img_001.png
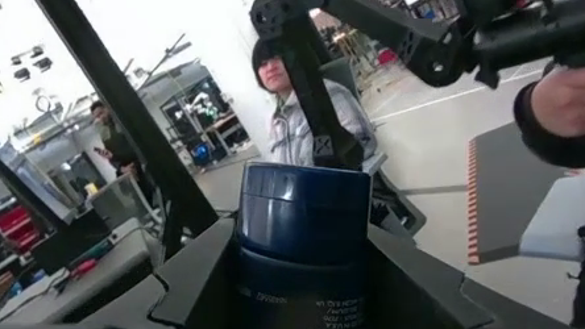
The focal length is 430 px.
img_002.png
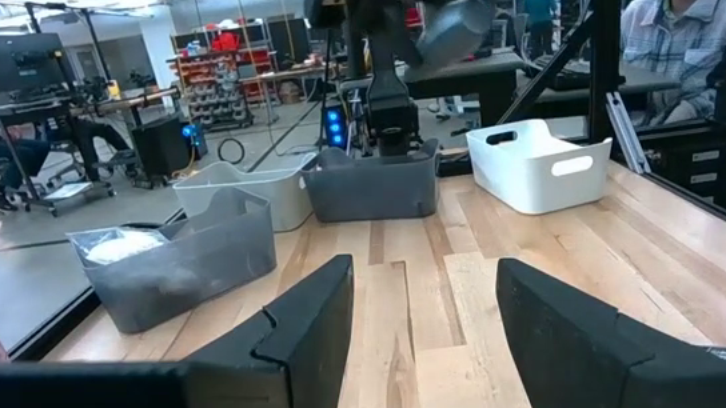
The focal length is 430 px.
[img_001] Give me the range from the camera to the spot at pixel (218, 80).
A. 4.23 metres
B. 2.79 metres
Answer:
A.
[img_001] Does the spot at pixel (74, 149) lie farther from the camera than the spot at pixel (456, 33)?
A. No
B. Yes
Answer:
B.
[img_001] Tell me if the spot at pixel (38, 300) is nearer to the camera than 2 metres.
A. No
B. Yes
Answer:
B.
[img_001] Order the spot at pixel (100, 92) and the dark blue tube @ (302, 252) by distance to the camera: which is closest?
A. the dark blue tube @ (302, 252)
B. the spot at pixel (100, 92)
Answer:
A.
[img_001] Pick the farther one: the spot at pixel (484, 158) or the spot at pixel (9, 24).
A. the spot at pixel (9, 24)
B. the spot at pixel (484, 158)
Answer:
A.
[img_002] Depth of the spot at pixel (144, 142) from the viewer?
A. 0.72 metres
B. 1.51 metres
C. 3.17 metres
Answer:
C.
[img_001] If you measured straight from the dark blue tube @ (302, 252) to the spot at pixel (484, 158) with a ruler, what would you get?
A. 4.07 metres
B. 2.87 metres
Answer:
B.
